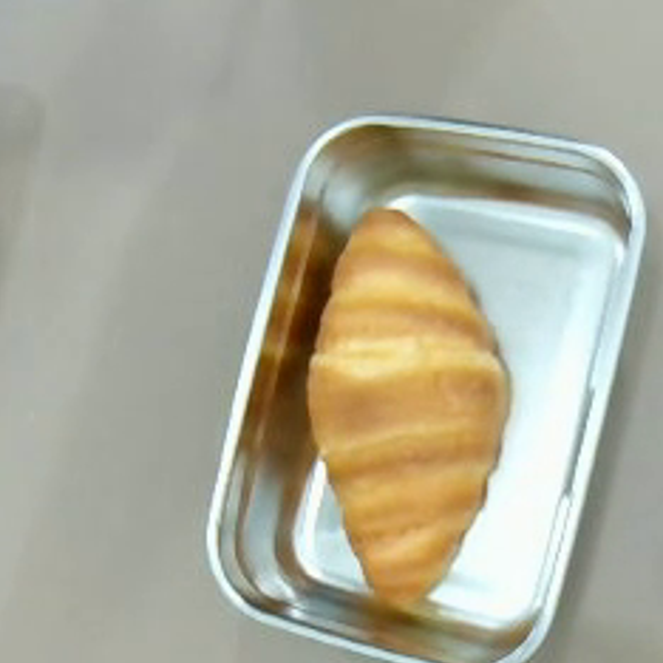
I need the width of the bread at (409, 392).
About 6.9 centimeters across.
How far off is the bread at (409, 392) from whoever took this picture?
I'd say 35.2 centimeters.
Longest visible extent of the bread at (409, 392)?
I'd say 12.1 centimeters.
